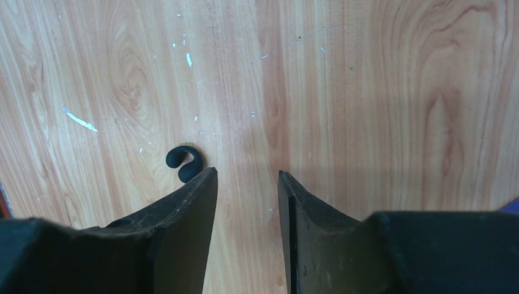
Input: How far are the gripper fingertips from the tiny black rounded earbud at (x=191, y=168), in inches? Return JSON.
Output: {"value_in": 2.1}
